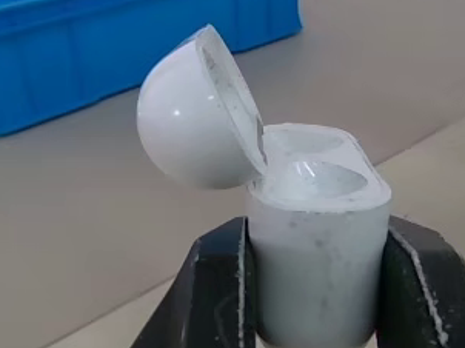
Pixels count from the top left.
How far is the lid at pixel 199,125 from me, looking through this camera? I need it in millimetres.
78
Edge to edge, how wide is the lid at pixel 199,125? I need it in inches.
0.6
